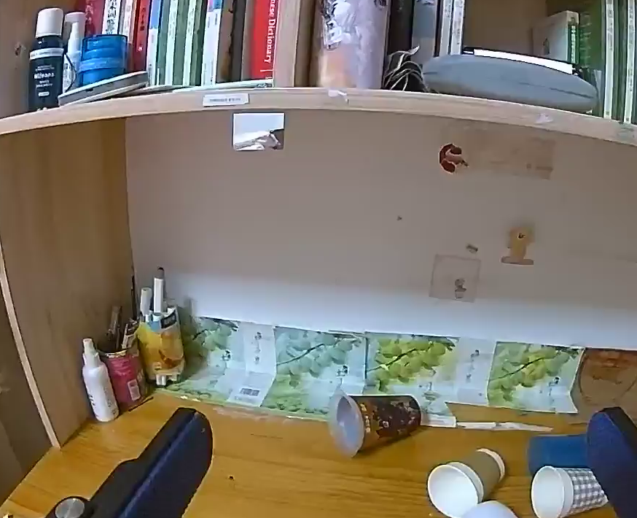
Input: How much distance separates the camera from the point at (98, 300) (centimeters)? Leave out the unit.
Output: 65.2
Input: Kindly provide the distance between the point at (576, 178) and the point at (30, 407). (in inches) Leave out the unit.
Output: 33.6
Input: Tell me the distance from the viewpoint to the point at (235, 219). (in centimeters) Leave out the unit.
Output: 69.2
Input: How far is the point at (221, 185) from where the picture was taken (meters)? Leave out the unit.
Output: 0.680
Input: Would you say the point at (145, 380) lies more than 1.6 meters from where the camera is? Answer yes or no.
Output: no
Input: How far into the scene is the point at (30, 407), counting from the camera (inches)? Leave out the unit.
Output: 20.7
